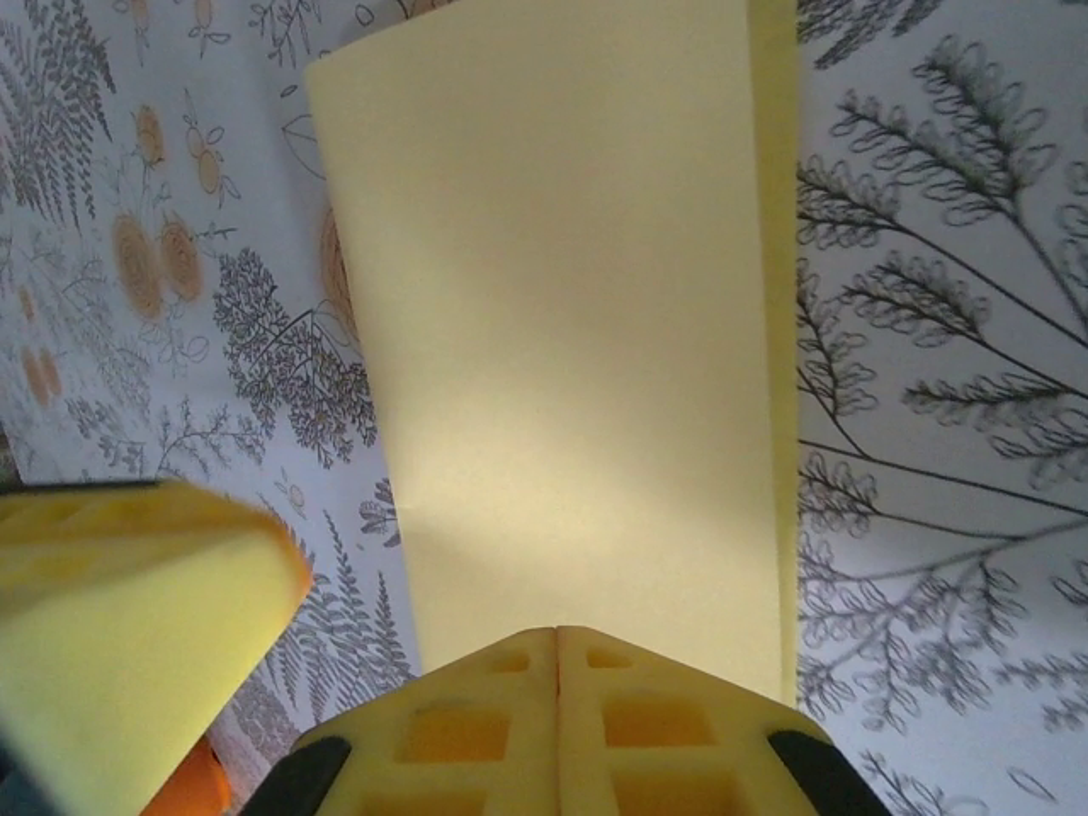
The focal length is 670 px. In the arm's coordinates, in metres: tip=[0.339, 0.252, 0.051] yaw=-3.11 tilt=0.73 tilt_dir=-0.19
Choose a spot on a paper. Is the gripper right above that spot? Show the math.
Paper: pixel (570, 340)
Spot straight below the gripper: (684, 561)
Error right in the picture: about -0.024 m
Error up in the picture: about 0.038 m
Picture right, in the arm's axes = (cos(yaw), sin(yaw)) = (cos(-3.11), sin(-3.11)) = (-1.000, -0.032)
Picture up, in the arm's axes = (-sin(yaw), cos(yaw)) = (0.032, -1.000)
Move = error right * picture right + error up * picture up = -0.024 * (-1.000, -0.032) + 0.038 * (0.032, -1.000) = (0.025, -0.037) m
Goal = tip + move = (0.339, 0.252) + (0.025, -0.037) = (0.364, 0.215) m
Length of the move = sqrt(0.025^2 + (-0.037)^2) = 0.045 m
Lined up (within 0.02 m)? 0.045 >= 0.02, so no
